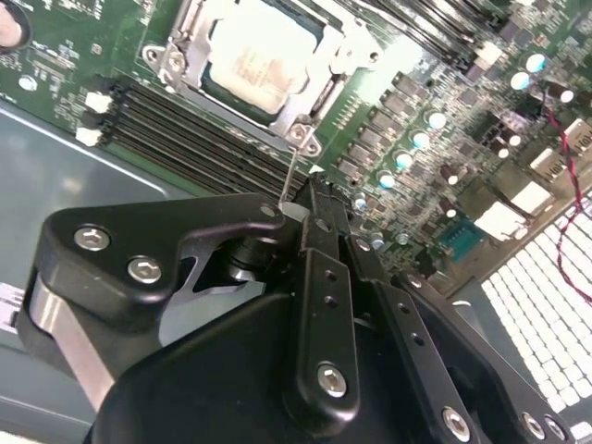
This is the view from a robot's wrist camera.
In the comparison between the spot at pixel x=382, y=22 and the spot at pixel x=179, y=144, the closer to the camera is the spot at pixel x=382, y=22.
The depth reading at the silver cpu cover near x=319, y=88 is 18 centimetres.
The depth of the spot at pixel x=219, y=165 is 21 centimetres.
